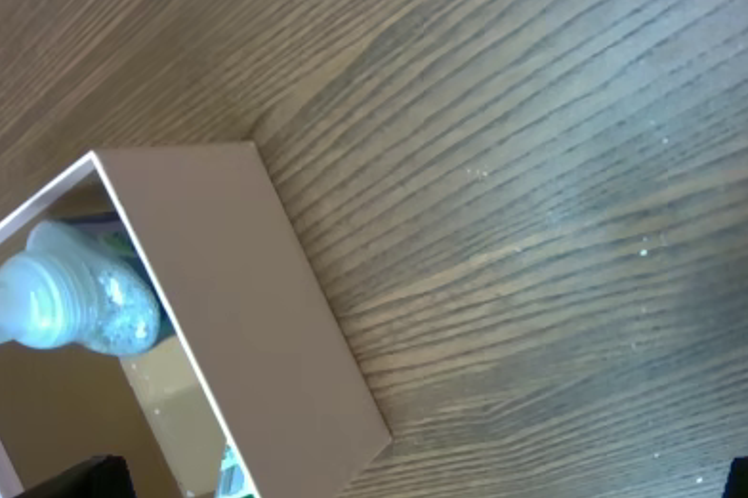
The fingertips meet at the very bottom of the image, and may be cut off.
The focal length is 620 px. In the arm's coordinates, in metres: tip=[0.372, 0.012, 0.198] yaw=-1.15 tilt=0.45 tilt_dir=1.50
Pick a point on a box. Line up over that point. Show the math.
Box: pixel (256, 361)
Spot straight below the gripper: (599, 250)
Gap right in the picture ≈ -0.141 m
Gap up in the picture ≈ -0.051 m
Picture right, in the arm's axes = (cos(yaw), sin(yaw)) = (cos(-1.15), sin(-1.15)) = (0.408, -0.913)
Picture up, in the arm's axes = (-sin(yaw), cos(yaw)) = (0.913, 0.408)
Move = gap right × picture right + gap up × picture up = -0.141 × (0.408, -0.913) + (-0.051) × (0.913, 0.408) = (-0.104, 0.108) m
New position = tip + move = (0.372, 0.012) + (-0.104, 0.108) = (0.268, 0.120) m
Distance to move = √((-0.104)² + 0.108²) = 0.150 m
Lined up before moving (within 0.02 m)? 0.150 ≥ 0.02, so no
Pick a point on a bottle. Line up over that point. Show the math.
Bottle: pixel (65, 296)
Spot straight below the gripper: (599, 250)
Gap right in the picture ≈ -0.198 m
Gap up in the picture ≈ -0.014 m
Picture right, in the arm's axes = (cos(yaw), sin(yaw)) = (cos(-1.15), sin(-1.15)) = (0.408, -0.913)
Picture up, in the arm's axes = (-sin(yaw), cos(yaw)) = (0.913, 0.408)
Move = gap right × picture right + gap up × picture up = -0.198 × (0.408, -0.913) + (-0.014) × (0.913, 0.408) = (-0.094, 0.175) m
New position = tip + move = (0.372, 0.012) + (-0.094, 0.175) = (0.278, 0.187) m
Distance to move = √((-0.094)² + 0.175²) = 0.199 m
Lined up before moving (within 0.02 m)? 0.199 ≥ 0.02, so no
